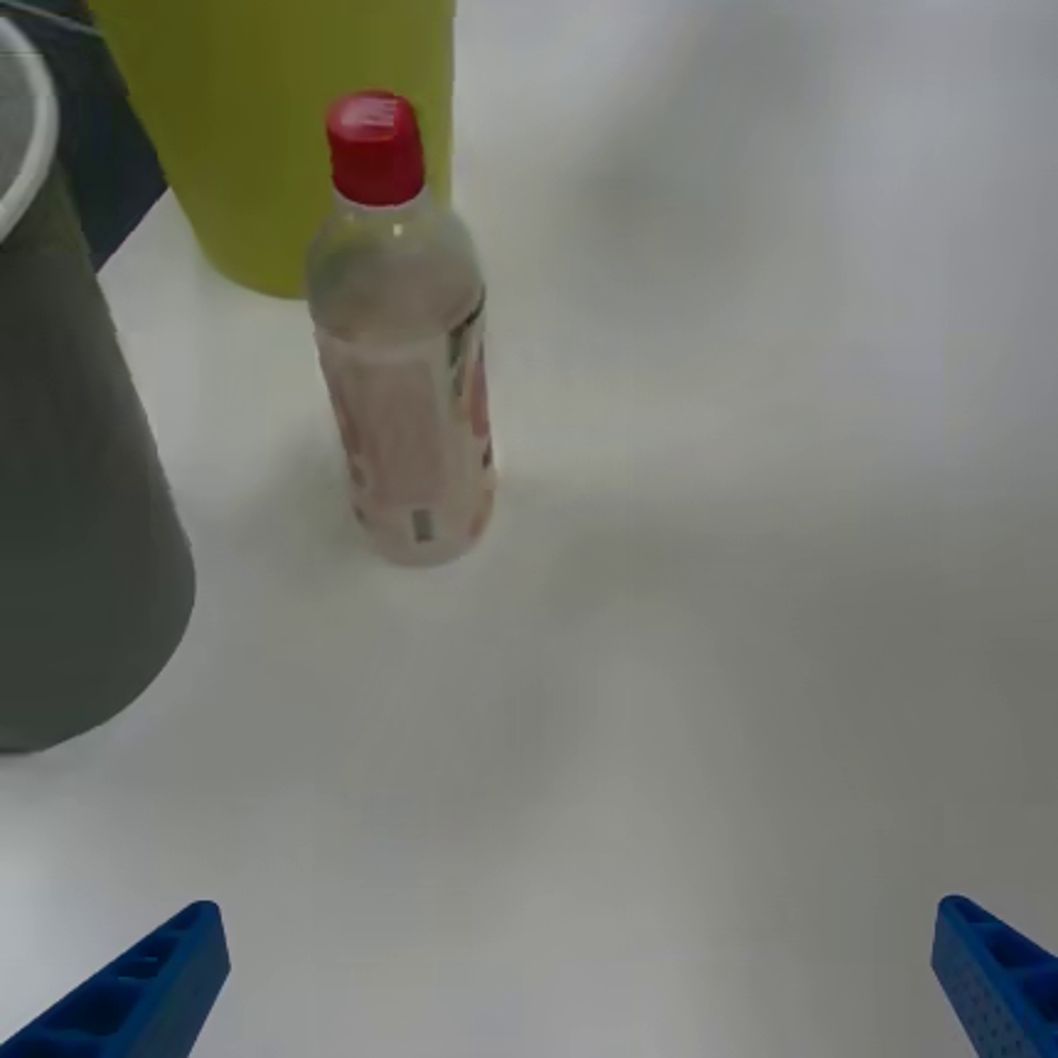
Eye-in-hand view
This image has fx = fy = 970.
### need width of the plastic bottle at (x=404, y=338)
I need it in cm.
About 6.5 cm.

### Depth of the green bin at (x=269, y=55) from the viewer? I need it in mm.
About 432 mm.

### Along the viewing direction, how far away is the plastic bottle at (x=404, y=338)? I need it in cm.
About 35.5 cm.

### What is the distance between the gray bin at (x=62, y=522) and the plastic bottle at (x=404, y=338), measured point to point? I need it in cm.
About 13.7 cm.

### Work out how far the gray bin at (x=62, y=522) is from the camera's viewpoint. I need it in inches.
About 13.3 in.

